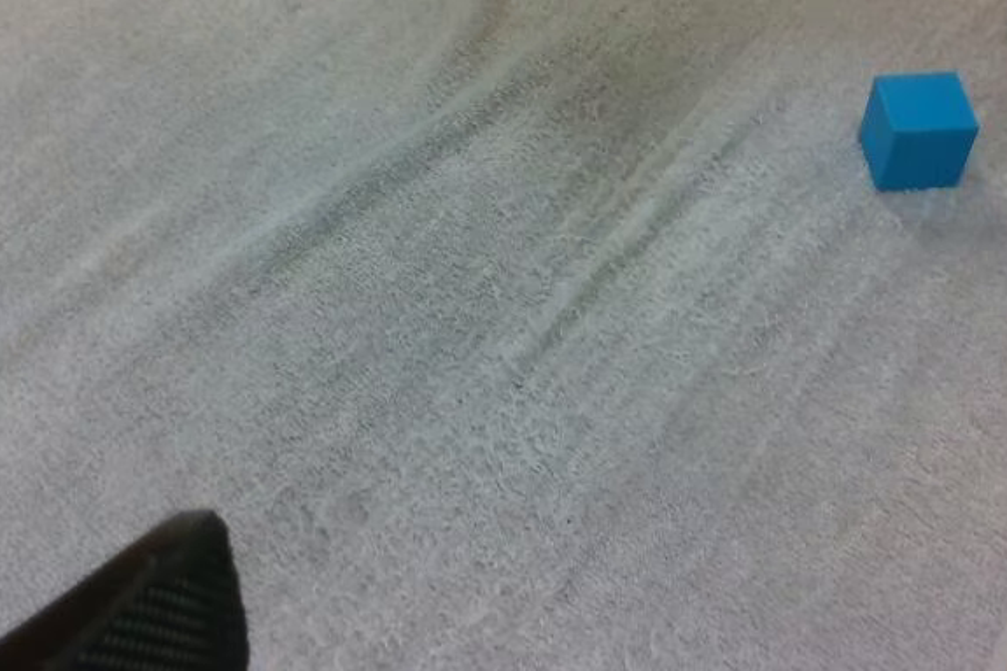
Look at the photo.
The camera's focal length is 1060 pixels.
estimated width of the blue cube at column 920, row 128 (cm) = 5.4
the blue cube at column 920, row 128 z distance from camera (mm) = 474
